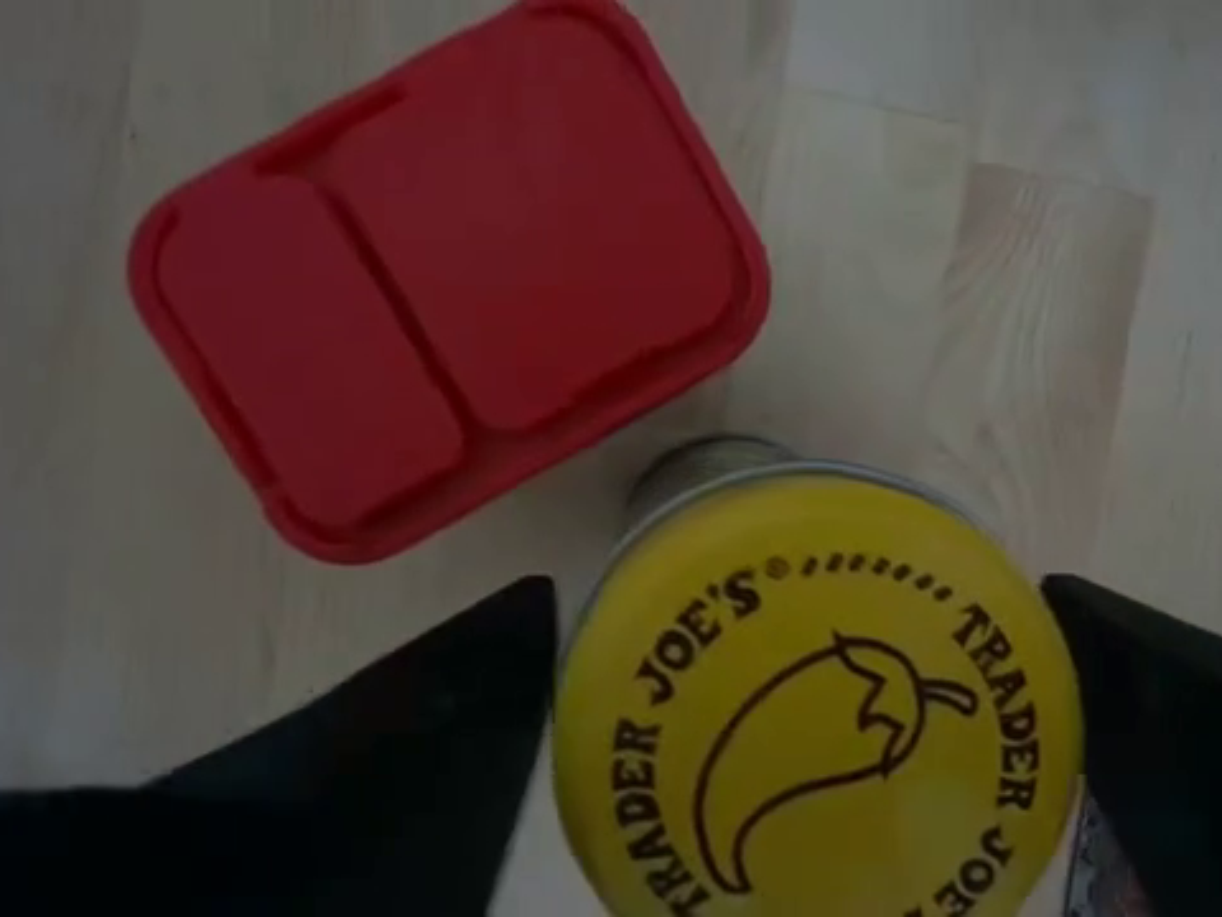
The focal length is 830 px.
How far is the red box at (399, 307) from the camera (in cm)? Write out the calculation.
Physical span ≈ 6.2 cm
Endpoints: (205, 416), (703, 138)
Span in the image = √((703 - 205)² + (416 - 138)²) = 570 px
Depth = focal length · physical span / span in the image = 830 · 6.2 / 570 = 9.0 cm
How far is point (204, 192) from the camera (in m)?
0.09
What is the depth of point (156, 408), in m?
0.17
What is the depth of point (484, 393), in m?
0.09
